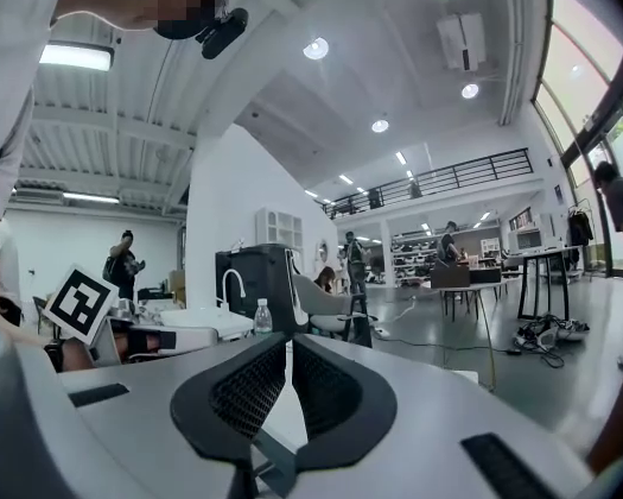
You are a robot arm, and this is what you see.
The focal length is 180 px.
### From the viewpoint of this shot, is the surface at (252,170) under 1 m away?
No.

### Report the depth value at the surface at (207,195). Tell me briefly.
Roughly 1.54 m.

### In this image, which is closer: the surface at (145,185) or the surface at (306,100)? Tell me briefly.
The surface at (145,185), it seems.

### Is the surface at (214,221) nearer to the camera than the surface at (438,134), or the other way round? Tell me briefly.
The closer one is the surface at (214,221).

